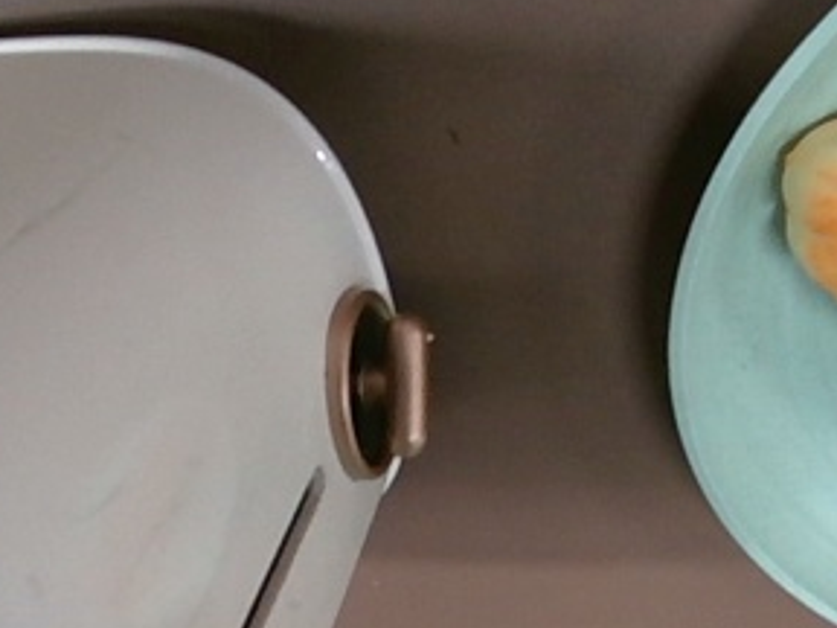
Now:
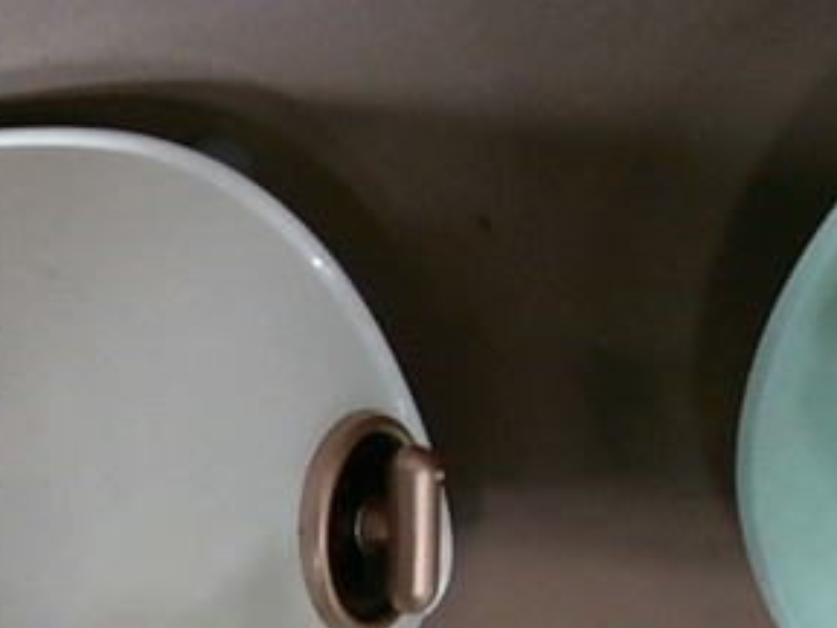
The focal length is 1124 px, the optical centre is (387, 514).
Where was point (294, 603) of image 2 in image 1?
[324, 437]
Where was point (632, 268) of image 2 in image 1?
[573, 173]
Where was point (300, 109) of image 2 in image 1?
[300, 33]
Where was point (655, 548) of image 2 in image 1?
[570, 432]
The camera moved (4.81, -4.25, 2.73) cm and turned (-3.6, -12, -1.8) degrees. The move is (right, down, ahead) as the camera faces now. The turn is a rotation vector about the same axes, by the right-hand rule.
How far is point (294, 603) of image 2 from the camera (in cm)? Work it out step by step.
Match in image 1: (324, 437)
Lens distortion: small
Without the rotation = (324, 437) rotated by (3.6, 12, 1.8) degrees = (565, 366)
Parallax in x = 565 - 294 = 271 px
Pixels from centre = 565 - 387 = 178 px
Depth = (focal length * move right - pixels from centre * move ahead) / parallax = (1124 * 4.81 - 178 * 2.73) / 271 = (5406.44 - 485.94) / 271 = 4920.5 / 271 = 18.2 cm
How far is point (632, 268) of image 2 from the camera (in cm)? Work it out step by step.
Match in image 1: (573, 173)
Lens distortion: small
Without the rotation = (573, 173) rotated by (3.6, 12, 1.8) degrees = (848, 81)
Parallax in x = 848 - 632 = 216 px
Pixels from centre = 848 - 387 = 461 px
Depth = (focal length * move right - pixels from centre * move ahead) / parallax = (1124 * 4.81 - 461 * 2.73) / 216 = (5406.44 - 1258.53) / 216 = 4147.91 / 216 = 19.2 cm
